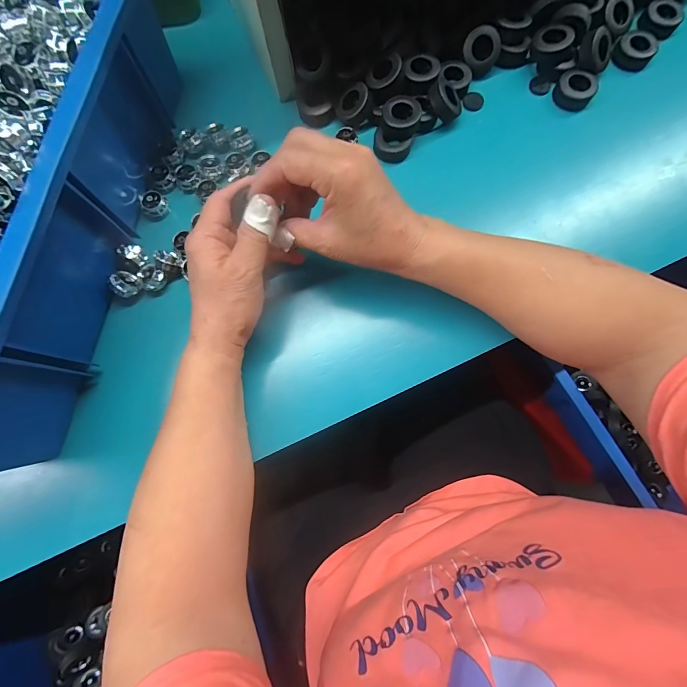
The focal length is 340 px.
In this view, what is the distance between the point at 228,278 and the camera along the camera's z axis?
0.801 feet

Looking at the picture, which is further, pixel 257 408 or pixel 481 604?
pixel 257 408

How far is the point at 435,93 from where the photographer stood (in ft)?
1.106

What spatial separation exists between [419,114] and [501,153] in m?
0.097

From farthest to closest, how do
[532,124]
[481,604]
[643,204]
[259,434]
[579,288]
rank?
[532,124] → [643,204] → [259,434] → [579,288] → [481,604]

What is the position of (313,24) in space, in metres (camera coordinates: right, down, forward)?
(-0.032, -0.338, 0.363)

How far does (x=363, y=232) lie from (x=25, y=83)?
29.3 cm

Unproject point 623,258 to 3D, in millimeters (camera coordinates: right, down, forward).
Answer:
(261, -80, 321)

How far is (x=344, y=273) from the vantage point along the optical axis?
1.060ft

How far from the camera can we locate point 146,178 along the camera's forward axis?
1.121 feet

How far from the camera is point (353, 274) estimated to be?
32.1cm

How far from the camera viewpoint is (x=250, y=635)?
23.3 centimetres

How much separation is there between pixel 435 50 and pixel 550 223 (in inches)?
8.37

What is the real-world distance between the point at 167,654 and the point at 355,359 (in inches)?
8.91

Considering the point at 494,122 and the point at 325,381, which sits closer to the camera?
the point at 325,381

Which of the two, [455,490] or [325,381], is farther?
[455,490]

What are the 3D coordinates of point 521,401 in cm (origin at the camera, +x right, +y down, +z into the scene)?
(29.1, 9.5, 56.3)

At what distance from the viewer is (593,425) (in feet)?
1.473

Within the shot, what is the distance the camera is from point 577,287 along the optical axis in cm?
24.0

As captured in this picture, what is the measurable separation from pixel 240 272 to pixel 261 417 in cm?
12.1

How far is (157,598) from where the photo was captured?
0.207 meters

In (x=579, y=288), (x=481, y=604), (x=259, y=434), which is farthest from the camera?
(x=259, y=434)

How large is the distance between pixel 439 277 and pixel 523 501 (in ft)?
0.669
